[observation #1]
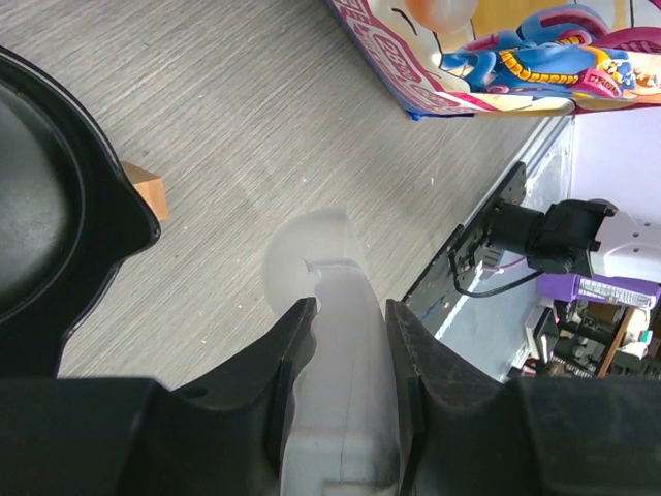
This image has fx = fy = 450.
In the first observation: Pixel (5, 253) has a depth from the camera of 19.3 cm.
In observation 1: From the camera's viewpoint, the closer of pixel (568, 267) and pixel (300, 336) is pixel (300, 336).
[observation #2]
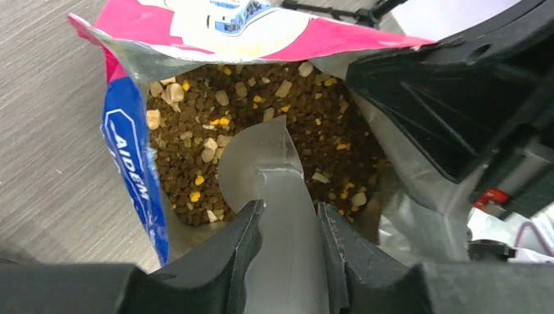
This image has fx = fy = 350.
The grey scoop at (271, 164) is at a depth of 18.9 cm.
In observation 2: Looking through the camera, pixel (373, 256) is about 8.4 cm away.
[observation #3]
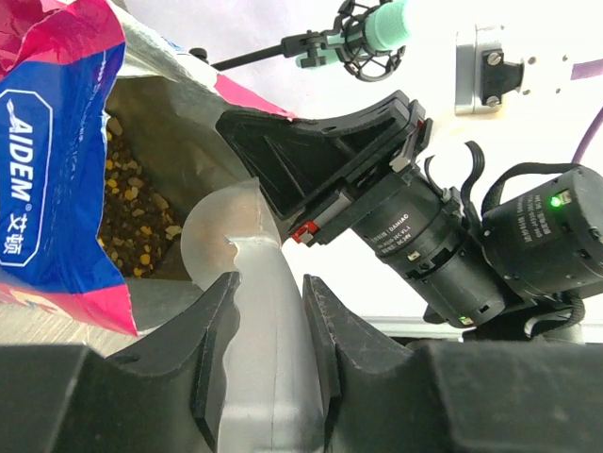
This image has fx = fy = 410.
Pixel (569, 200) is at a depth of 20.1 cm.
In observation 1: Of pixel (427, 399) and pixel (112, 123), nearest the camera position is pixel (427, 399).
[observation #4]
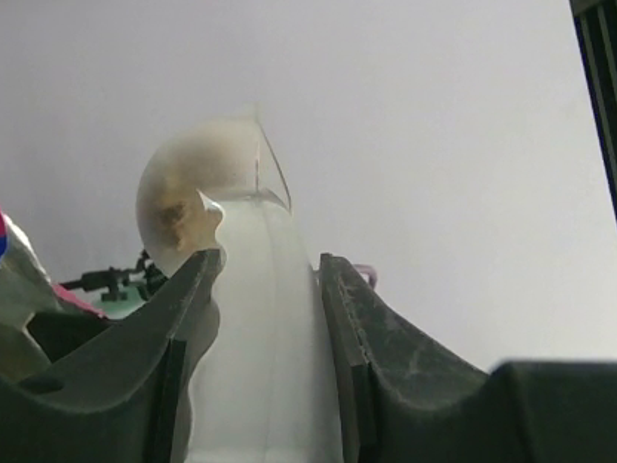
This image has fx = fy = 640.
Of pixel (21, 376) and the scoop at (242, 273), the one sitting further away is pixel (21, 376).
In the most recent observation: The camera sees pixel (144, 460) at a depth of 6.4 cm.
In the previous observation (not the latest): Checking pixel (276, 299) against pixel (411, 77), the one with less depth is pixel (276, 299).
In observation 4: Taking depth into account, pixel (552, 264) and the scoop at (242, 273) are 82.9 cm apart.
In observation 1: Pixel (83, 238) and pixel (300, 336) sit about 15.0 cm from each other.
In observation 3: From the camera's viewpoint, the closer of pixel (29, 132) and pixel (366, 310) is pixel (29, 132).
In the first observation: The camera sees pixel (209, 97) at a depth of 26.2 cm.
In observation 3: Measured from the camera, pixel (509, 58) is 19.0 cm away.
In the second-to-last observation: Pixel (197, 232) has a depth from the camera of 19.7 cm.
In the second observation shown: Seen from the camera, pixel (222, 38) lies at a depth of 15.3 cm.
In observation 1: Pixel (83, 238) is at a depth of 20.9 cm.
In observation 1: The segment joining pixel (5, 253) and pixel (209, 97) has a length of 13.1 cm.
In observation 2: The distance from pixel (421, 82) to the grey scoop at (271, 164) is 8.4 cm.
